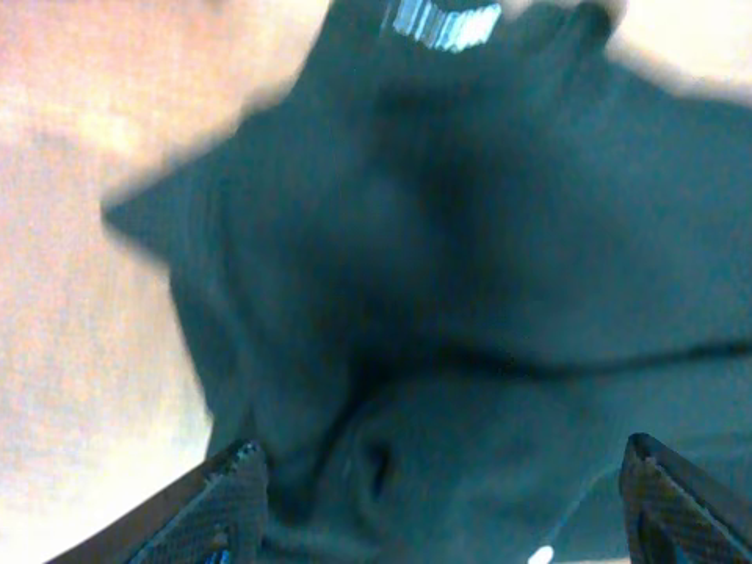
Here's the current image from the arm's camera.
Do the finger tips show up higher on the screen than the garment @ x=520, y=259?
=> no
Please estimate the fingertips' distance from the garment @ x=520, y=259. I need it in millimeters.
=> 182
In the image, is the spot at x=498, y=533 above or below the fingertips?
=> below
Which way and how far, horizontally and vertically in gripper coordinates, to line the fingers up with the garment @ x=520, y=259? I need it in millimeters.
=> right by 46; down by 34
